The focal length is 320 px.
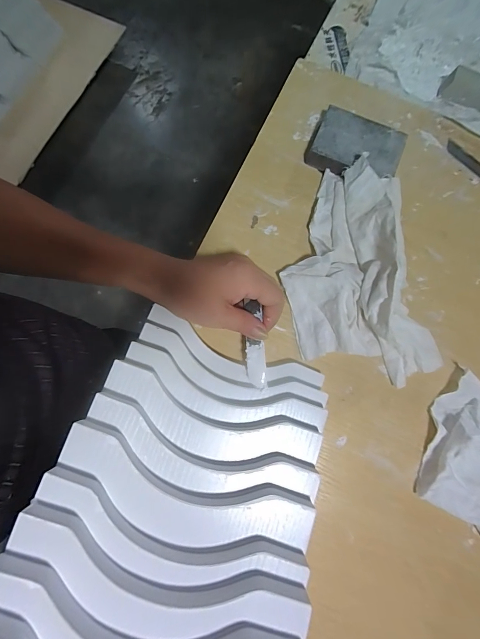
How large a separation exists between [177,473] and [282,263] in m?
0.234

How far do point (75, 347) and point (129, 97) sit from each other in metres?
1.276

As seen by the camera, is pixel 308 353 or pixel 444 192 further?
pixel 444 192

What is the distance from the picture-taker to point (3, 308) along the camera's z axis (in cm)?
44.9

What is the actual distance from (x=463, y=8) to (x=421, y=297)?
1.401 ft

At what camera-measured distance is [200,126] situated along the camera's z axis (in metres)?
1.388

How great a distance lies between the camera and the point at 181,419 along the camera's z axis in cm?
28.1

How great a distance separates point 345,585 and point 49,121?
1.632 m

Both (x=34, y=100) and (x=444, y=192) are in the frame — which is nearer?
(x=444, y=192)

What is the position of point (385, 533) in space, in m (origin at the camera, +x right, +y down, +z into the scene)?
(0.143, 0.209, 0.333)

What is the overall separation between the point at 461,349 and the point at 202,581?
1.089 ft

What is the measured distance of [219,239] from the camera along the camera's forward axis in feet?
1.211

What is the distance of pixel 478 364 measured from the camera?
0.360 m

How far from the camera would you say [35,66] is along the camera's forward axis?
1.230 m

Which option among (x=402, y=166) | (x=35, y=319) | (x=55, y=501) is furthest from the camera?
(x=35, y=319)

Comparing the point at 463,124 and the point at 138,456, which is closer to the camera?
the point at 138,456

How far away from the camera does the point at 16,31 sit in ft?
3.828

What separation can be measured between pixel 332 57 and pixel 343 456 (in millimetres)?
499

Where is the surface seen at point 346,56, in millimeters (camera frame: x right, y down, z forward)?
(142, -354, 419)

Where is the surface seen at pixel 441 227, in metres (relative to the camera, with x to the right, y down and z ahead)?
(0.236, -0.110, 0.378)

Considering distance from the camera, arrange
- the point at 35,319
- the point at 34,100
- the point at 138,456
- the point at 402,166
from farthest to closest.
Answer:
the point at 34,100, the point at 35,319, the point at 402,166, the point at 138,456

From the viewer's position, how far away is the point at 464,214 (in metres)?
0.382

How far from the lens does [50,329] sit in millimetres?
532
